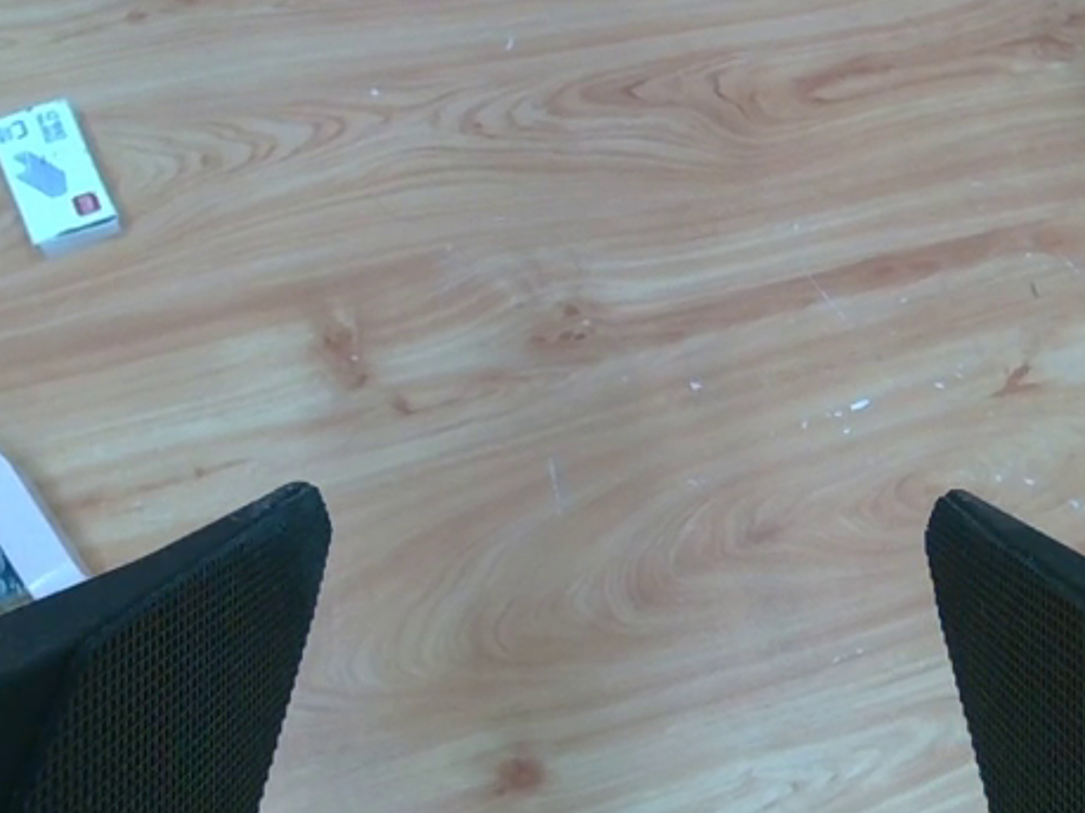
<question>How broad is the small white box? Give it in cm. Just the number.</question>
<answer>3.1</answer>
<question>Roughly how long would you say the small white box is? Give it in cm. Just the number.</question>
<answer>5.8</answer>
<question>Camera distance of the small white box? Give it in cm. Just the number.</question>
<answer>38.0</answer>
